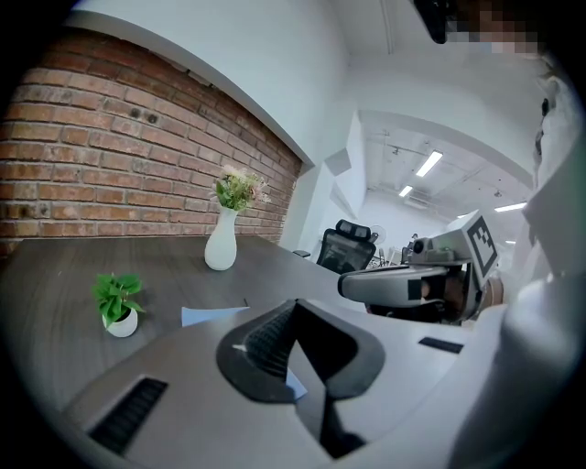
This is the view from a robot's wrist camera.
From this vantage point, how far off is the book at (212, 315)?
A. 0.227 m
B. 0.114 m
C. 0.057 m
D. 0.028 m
A. 0.227 m
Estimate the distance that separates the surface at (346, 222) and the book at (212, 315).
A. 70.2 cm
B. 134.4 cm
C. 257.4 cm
B. 134.4 cm
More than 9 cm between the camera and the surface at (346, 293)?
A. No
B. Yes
B. Yes
